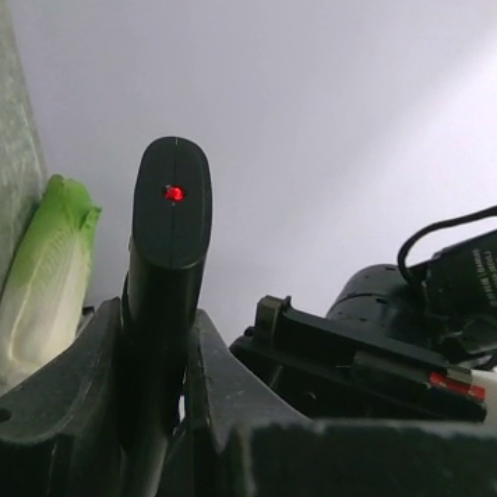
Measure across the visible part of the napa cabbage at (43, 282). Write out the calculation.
True size ~ 8.2 cm
Edges: (8, 273), (86, 294)
Size in the image = sqrt((86 - 8)**2 + (294 - 273)**2) = 81 px
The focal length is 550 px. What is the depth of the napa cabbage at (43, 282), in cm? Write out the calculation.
Distance = focal length * true size / size in the image = 550 * 8.2 / 81 = 55.7 cm
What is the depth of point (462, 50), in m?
0.734
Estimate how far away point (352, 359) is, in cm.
22.9
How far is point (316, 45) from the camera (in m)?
0.741
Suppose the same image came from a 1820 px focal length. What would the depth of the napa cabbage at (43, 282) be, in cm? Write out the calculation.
Distance = focal length * true size / size in the image = 1820 * 8.2 / 81 = 184.2 cm
